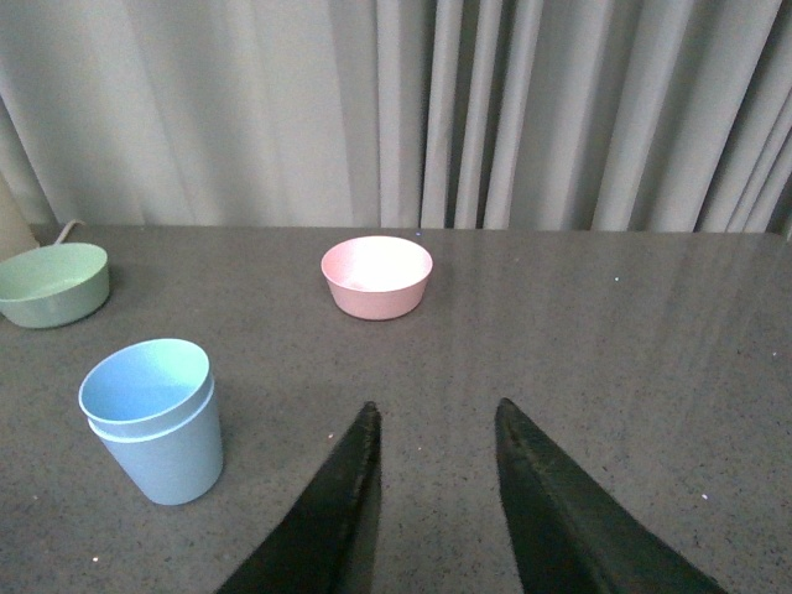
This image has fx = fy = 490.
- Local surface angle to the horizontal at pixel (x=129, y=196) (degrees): 86°
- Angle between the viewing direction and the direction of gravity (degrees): 58°
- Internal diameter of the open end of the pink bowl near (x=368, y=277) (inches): 4.9 inches
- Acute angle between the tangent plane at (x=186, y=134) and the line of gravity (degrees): 2°
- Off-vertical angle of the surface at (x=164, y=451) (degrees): 9°
